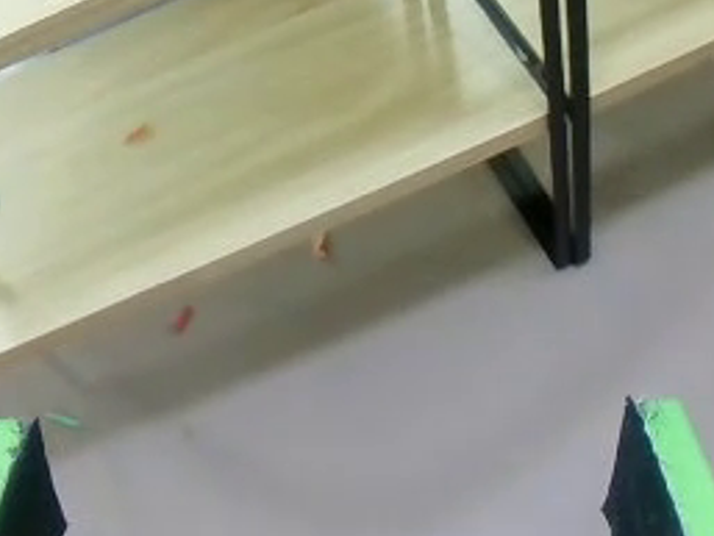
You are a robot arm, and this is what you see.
Measure pixel column 704, row 229 to pixel column 129, row 70, straight line. I need it in centimeters.
=> approximately 37.8 cm
Estimate depth: pixel column 704, row 229. I need it in centimeters.
=> approximately 63.4 cm
Estimate the true distance between pixel column 526, row 520 and pixel column 659, row 445. I need it in centimeters.
=> approximately 45.8 cm
Tell me the distance between the camera and pixel column 659, row 445. I need it in centimeters.
=> approximately 12.8 cm
Depth of pixel column 129, row 70 from the viewer? I need it in centimeters.
=> approximately 58.4 cm
